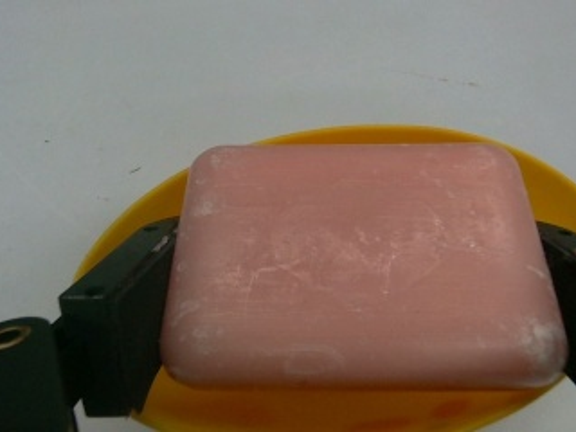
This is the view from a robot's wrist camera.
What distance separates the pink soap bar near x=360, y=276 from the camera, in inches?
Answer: The camera is 2.8in from the pink soap bar near x=360, y=276.
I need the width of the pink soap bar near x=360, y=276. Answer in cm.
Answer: Just about 4.9cm.
